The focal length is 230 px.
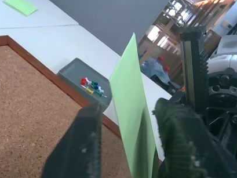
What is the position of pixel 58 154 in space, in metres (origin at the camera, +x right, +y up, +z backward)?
(-0.017, -0.019, -0.064)

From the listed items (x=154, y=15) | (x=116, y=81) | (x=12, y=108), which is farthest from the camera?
(x=154, y=15)

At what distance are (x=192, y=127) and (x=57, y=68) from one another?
30.9 cm

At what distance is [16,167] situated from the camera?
166 millimetres

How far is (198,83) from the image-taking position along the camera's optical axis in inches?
5.19

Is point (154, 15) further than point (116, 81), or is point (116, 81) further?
point (154, 15)

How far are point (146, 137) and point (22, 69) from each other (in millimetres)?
214

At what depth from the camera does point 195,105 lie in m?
0.136

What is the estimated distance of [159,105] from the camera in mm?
95

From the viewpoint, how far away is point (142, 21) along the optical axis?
0.875 metres

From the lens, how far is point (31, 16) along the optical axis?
1.559ft

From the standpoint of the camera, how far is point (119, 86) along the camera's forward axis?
82mm

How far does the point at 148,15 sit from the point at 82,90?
62.2cm

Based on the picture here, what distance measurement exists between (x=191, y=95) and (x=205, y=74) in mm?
15

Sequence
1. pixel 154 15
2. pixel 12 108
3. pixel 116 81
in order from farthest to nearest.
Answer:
1. pixel 154 15
2. pixel 12 108
3. pixel 116 81

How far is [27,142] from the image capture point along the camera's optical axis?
19.0 cm

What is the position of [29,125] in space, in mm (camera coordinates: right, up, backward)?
(-82, -34, -207)

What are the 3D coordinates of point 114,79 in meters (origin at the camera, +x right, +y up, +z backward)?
(-0.001, 0.003, -0.078)

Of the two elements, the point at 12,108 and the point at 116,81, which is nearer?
the point at 116,81

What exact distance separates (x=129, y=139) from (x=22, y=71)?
0.222 meters

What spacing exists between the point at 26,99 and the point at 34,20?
0.941 ft

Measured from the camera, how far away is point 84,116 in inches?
3.03
